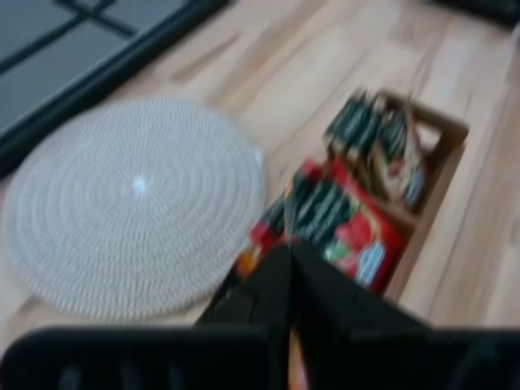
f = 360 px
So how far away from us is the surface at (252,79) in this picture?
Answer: 356 mm
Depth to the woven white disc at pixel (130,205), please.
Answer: 264 mm
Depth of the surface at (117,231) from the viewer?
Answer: 253 mm
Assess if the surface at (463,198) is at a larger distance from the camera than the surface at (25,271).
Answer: yep
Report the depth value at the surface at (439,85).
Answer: 362 mm
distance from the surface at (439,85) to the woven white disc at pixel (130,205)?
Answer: 318 mm
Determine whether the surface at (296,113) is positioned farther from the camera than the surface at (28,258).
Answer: yep
